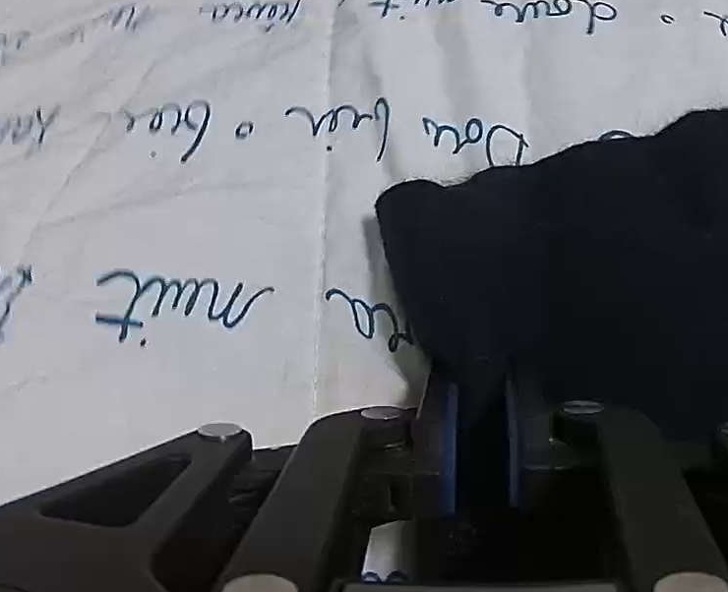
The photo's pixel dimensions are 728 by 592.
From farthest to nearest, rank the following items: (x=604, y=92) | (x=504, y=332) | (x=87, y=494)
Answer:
(x=604, y=92)
(x=504, y=332)
(x=87, y=494)

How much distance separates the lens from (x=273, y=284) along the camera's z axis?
172 millimetres

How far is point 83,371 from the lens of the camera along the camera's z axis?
16.2 cm

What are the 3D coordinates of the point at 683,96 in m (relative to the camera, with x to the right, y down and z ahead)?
(0.095, -0.059, 0.199)

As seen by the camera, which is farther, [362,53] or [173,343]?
[362,53]

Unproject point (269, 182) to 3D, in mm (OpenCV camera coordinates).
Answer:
(-26, -30, 193)

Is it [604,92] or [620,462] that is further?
[604,92]

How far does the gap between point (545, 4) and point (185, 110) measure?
0.128m

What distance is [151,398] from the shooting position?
0.156 meters

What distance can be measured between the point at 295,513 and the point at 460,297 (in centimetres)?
8.3

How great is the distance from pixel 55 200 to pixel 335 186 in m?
0.083

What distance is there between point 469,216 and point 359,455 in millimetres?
87

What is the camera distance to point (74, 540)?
0.070m

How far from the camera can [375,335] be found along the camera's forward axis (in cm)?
16.0

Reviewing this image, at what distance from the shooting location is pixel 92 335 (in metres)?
0.168

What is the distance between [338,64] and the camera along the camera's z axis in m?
0.223

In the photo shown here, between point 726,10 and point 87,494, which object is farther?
point 726,10

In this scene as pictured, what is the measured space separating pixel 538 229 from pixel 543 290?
0.018 meters

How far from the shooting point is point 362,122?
0.204 meters

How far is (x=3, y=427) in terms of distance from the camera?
0.504 ft

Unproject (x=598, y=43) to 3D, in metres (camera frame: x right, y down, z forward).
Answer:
(0.075, -0.082, 0.220)

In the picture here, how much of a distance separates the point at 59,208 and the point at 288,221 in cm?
7.0

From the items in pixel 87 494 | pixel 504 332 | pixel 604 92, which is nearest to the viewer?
pixel 87 494
